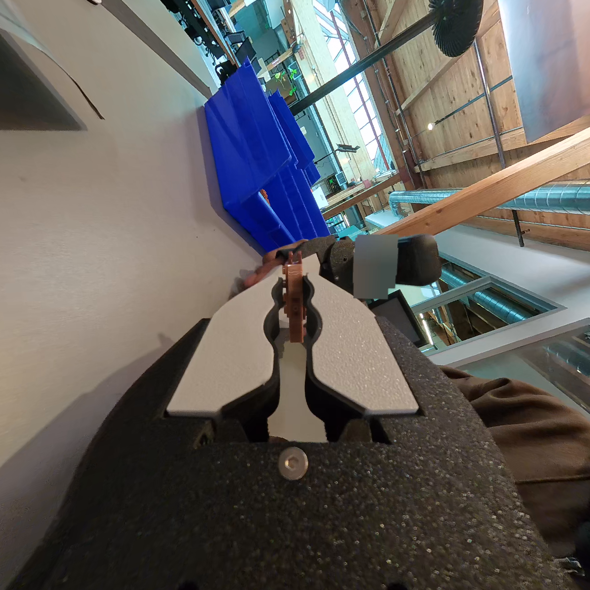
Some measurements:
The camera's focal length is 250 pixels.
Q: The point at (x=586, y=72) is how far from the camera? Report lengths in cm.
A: 155.5 cm
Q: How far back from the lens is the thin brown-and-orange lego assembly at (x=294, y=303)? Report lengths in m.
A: 0.135 m
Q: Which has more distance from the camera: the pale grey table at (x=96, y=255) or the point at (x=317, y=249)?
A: the point at (x=317, y=249)
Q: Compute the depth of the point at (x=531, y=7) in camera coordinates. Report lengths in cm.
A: 146.8 cm
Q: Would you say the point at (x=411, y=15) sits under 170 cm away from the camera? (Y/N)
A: N
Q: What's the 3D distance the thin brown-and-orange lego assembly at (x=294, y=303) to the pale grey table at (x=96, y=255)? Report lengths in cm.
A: 10.3 cm
